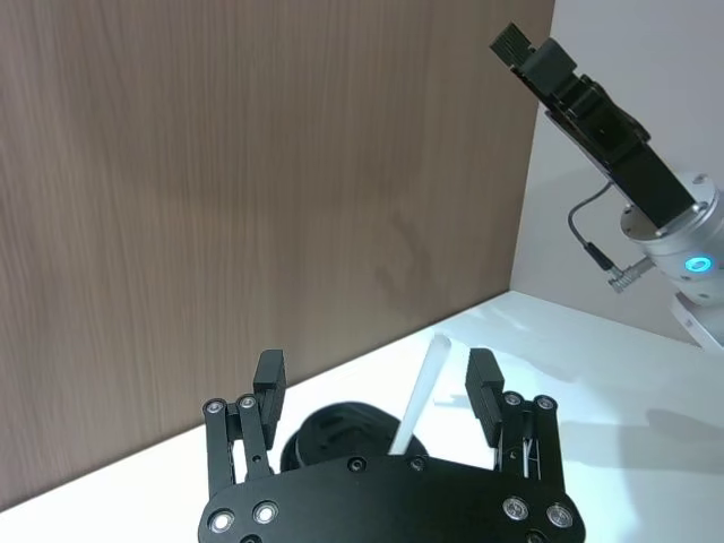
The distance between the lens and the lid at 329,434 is 0.238 m.
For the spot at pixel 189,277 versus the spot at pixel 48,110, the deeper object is the spot at pixel 189,277.
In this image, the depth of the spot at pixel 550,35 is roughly 0.680 m.
